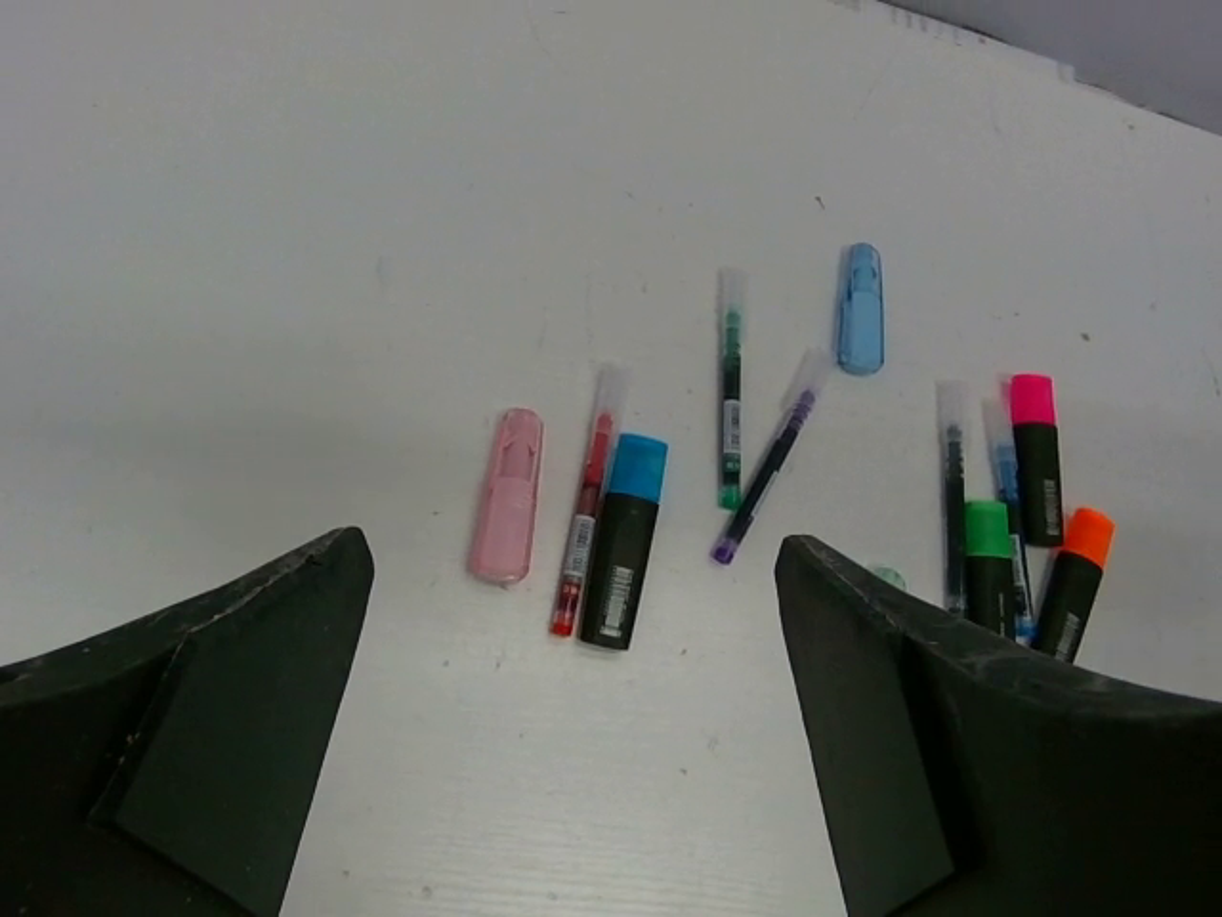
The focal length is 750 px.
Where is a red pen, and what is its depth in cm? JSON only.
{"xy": [604, 428], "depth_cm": 38.1}
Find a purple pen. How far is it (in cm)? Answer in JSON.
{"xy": [812, 373], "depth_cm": 43.1}
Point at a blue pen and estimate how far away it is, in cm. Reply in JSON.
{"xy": [999, 434], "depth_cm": 45.6}
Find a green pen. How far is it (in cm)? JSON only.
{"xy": [732, 281], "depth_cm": 43.3}
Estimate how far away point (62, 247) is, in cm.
34.3
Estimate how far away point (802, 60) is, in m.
0.498
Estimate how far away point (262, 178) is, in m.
0.377
